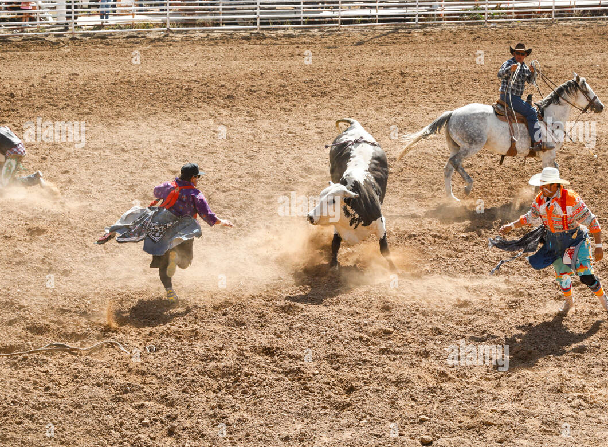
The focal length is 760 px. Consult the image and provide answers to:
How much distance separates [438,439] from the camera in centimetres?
572

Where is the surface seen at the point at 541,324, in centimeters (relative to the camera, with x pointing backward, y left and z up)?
(-742, -232, -99)

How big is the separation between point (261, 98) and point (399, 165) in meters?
3.79

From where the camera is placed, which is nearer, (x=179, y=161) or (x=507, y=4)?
(x=179, y=161)

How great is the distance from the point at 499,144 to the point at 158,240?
521 cm

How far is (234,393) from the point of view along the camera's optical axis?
6407 mm

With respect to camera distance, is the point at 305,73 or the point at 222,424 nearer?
the point at 222,424

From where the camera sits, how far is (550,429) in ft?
18.9

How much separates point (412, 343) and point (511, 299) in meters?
1.51

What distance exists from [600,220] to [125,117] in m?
8.25

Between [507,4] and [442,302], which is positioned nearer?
[442,302]

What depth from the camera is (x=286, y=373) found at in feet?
21.9

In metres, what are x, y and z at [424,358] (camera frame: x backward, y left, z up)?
(-6.89, -1.09, -1.22)

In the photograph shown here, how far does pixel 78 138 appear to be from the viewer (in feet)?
42.2

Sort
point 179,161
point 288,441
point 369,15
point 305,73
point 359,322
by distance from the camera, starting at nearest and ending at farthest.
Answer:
point 288,441 < point 359,322 < point 179,161 < point 305,73 < point 369,15

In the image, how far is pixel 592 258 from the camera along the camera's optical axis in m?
8.40

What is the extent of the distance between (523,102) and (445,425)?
5.84 meters

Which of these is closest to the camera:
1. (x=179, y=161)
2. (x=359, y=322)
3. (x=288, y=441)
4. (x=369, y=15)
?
(x=288, y=441)

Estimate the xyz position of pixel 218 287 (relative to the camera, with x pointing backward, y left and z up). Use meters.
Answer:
(-8.44, 0.95, -0.71)

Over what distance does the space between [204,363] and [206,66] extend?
10.9 metres

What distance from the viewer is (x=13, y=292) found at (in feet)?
26.8

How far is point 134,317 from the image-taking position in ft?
25.5

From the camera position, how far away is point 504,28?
2044 cm
